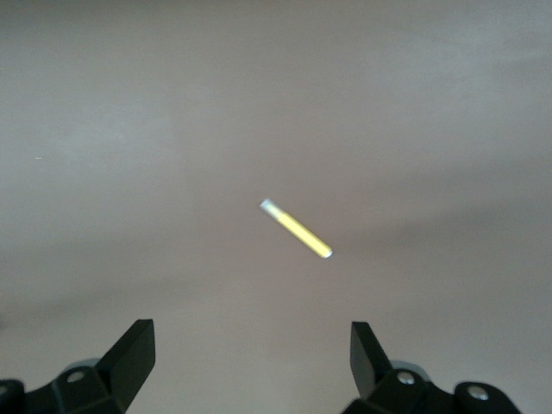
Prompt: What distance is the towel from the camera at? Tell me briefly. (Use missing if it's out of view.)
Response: missing

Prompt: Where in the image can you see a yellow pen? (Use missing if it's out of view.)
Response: 302,232

